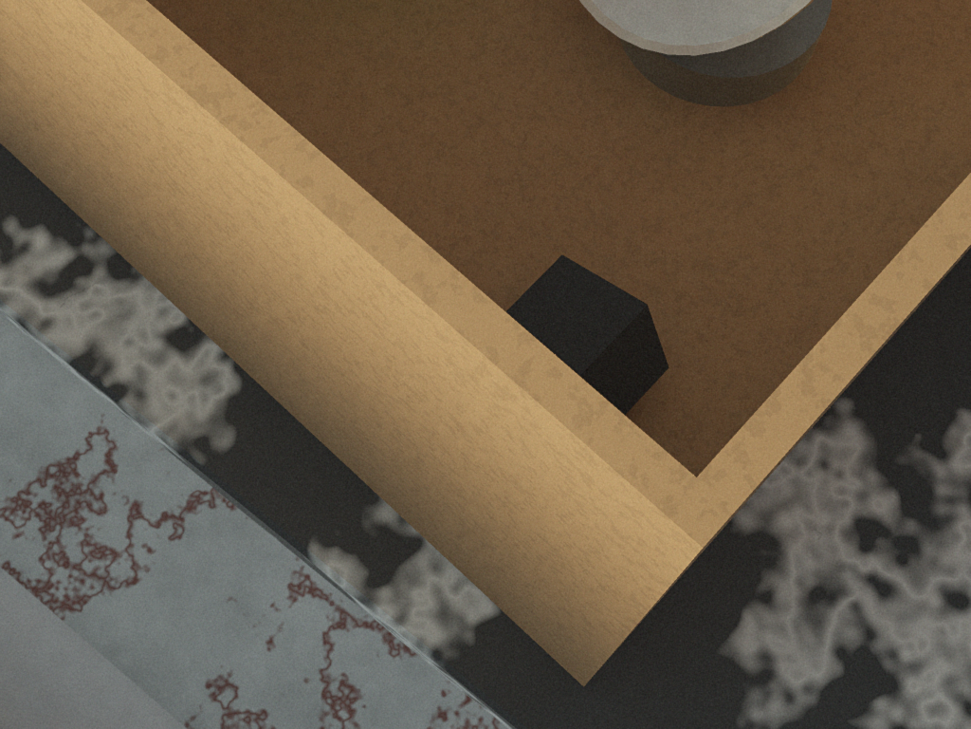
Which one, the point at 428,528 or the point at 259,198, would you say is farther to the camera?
the point at 428,528

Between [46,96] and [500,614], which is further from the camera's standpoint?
[500,614]

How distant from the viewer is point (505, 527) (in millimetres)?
290

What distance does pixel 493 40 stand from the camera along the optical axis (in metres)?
0.46

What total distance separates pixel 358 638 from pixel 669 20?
742 mm

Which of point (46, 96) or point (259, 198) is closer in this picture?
point (259, 198)

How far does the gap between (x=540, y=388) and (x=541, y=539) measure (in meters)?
0.08

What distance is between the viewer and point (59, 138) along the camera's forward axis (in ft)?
1.13

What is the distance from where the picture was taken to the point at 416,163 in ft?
1.46

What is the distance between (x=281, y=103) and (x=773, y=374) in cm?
18.7

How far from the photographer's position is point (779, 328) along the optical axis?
1.404 ft

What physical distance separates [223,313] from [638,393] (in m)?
0.13

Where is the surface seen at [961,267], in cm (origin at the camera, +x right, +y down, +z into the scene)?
(15.6, -3.2, 43.9)

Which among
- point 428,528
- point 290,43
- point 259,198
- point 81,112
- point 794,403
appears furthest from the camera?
point 290,43

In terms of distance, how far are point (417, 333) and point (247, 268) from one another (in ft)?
0.27

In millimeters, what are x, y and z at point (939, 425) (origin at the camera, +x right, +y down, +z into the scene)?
(143, 19, 422)

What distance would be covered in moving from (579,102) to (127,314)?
166mm

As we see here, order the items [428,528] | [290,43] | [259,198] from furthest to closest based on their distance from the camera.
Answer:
[290,43] > [428,528] > [259,198]

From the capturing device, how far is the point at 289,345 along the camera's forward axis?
0.32 m

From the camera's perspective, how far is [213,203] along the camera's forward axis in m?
0.26

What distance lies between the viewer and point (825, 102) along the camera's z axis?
1.489 ft

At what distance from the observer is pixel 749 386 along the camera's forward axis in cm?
42.2

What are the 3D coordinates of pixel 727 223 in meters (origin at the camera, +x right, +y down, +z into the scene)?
(0.080, -0.046, 0.439)
